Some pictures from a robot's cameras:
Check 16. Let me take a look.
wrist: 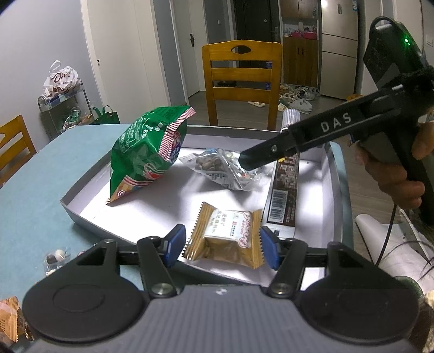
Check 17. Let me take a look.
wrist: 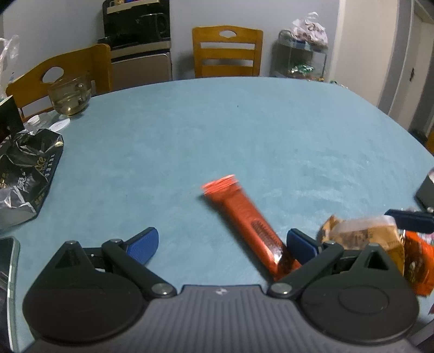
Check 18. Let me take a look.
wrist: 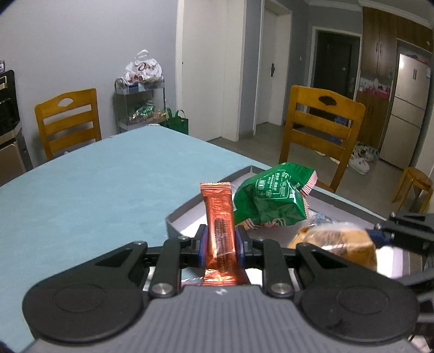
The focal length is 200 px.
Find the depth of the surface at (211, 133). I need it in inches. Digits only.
96.2

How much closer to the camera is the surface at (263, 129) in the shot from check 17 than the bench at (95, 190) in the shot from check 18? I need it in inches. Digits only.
1.9

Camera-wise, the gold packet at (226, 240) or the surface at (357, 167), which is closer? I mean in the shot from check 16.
gold packet at (226, 240)

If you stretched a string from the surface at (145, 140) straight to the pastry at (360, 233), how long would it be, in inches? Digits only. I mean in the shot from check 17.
11.1

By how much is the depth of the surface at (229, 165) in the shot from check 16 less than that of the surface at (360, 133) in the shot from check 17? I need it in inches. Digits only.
4.2

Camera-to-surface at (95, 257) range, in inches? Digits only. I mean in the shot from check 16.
2.9

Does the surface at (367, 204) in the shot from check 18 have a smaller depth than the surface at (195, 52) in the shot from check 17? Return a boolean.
false

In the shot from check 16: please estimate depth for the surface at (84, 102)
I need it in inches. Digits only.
48.8

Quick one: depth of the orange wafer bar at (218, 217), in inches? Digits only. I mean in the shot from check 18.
5.6

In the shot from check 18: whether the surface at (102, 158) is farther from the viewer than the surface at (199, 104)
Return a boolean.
false

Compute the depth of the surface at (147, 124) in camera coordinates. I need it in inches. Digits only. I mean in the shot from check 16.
7.6

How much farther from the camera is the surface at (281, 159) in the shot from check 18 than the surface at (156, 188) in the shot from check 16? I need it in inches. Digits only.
35.9

